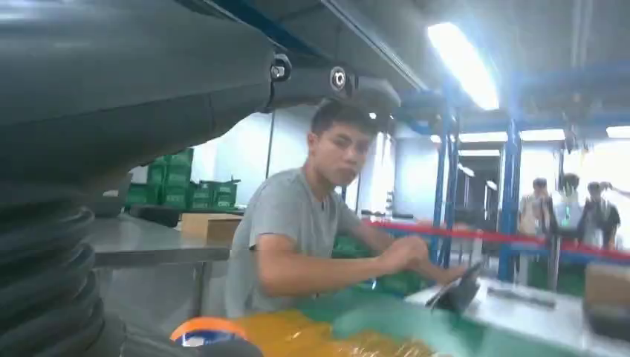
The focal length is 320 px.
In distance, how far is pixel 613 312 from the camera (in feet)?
2.03

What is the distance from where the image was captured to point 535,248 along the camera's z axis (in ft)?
5.84

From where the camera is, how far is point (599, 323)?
0.61 meters
